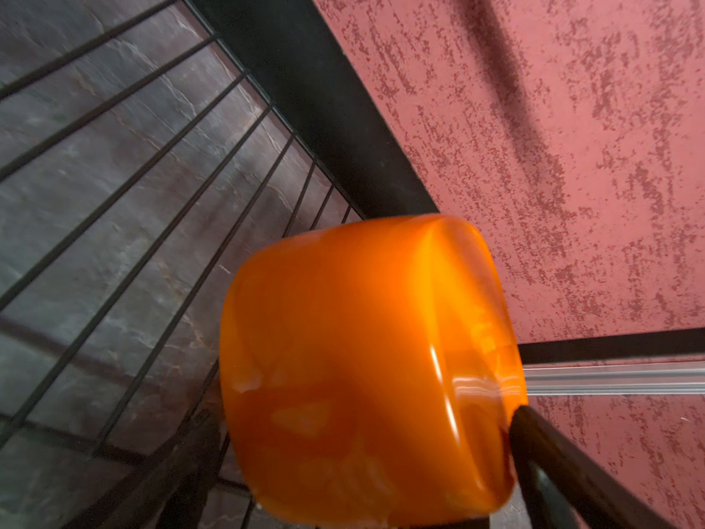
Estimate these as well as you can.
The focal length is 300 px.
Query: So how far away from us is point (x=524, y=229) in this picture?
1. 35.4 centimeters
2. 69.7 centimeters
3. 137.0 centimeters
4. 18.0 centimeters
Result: 1
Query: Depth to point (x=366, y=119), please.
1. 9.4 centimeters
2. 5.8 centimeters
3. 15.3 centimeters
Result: 3
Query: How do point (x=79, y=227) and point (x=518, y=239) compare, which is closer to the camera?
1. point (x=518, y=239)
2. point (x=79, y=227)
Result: 2
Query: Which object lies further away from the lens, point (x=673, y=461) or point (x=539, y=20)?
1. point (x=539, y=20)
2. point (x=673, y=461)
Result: 2
